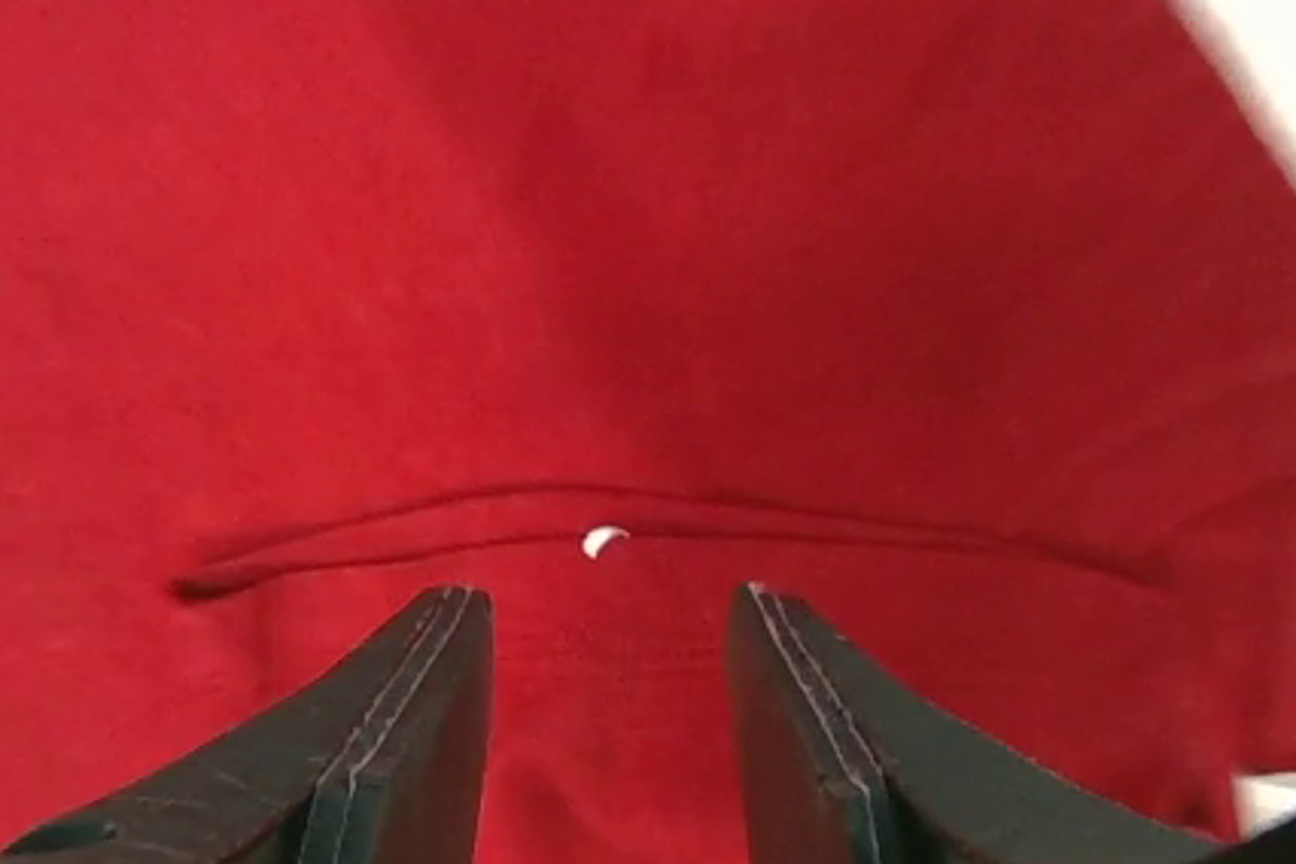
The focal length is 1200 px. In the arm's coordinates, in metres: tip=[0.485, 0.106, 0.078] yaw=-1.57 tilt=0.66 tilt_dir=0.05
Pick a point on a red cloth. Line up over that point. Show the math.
Red cloth: at (208, 135)
Where the gripper would land: (605, 487)
Offset right in the image ≈ -0.065 m
Offset up in the image ≈ 0.059 m
Image right, in the arm's axes = (cos(yaw), sin(yaw)) = (cos(-1.57), sin(-1.57)) = (0.001, -1.000)
Image up, in the arm's axes = (-sin(yaw), cos(yaw)) = (1.000, 0.001)
Move = offset right × image right + offset up × image up = -0.065 × (0.001, -1.000) + 0.059 × (1.000, 0.001) = (0.059, 0.065) m
New position = tip + move = (0.485, 0.106) + (0.059, 0.065) = (0.544, 0.171) m
Distance to move = √(0.059² + 0.065²) = 0.088 m
Lined up before the move (within 0.02 m)? 0.088 ≥ 0.02, so no
